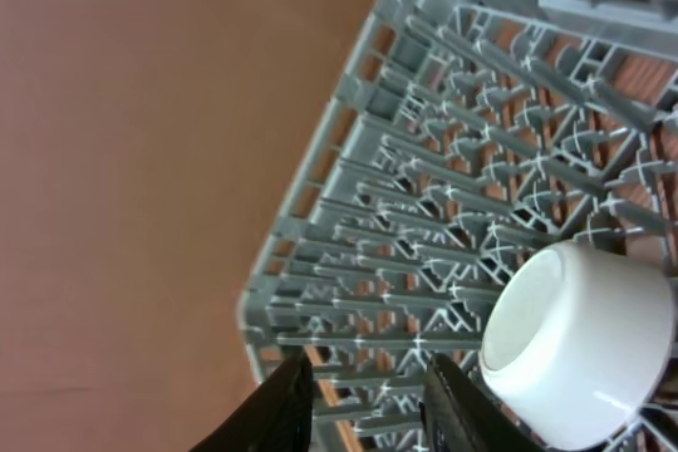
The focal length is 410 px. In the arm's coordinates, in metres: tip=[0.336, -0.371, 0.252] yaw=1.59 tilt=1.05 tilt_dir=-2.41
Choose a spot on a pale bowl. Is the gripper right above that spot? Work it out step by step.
Pale bowl: pixel (578, 345)
Where the gripper would land: (615, 359)
Error right in the image ≈ -0.015 m
Error up in the image ≈ 0.006 m
Image right, in the arm's axes = (cos(yaw), sin(yaw)) = (cos(1.59), sin(1.59)) = (-0.019, 1.000)
Image up, in the arm's axes = (-sin(yaw), cos(yaw)) = (-1.000, -0.019)
Move = error right × image right + error up × image up = -0.015 × (-0.019, 1.000) + 0.006 × (-1.000, -0.019) = (-0.006, -0.015) m
Target = tip + move = (0.336, -0.371) + (-0.006, -0.015) = (0.330, -0.386) m
Distance to move = √((-0.006)² + (-0.015)²) = 0.016 m
Lined up (within 0.02 m)? 0.016 < 0.02, so yes
